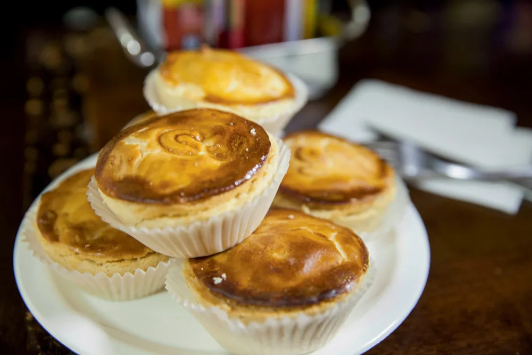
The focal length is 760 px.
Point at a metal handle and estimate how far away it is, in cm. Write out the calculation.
Location: (131, 40)
Opposite edges: (106, 9), (151, 65)
Apparent size = √((151 - 106)² + (65 - 9)²) = 72 px
Real size ≈ 4.7 cm
Distance from the camera = focal length · real size / apparent size = 760 · 4.7 / 72 = 49.6 cm
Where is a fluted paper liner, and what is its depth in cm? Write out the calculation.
Location: (200, 230)
Opposite edges: (110, 225), (268, 207)
Apparent size = √((268 - 110)² + (225 - 207)²) = 159 px
Real size ≈ 5.9 cm
Distance from the camera = focal length · real size / apparent size = 760 · 5.9 / 159 = 28.2 cm
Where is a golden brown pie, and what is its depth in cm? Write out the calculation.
Location: (185, 167)
Opposite edges: (98, 183), (278, 150)
Apparent size = √((278 - 98)² + (183 - 150)²) = 183 px
Real size ≈ 6.8 cm
Distance from the camera = focal length · real size / apparent size = 760 · 6.8 / 183 = 28.2 cm
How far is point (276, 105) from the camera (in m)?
0.353
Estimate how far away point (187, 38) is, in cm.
49.4
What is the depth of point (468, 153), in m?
0.446
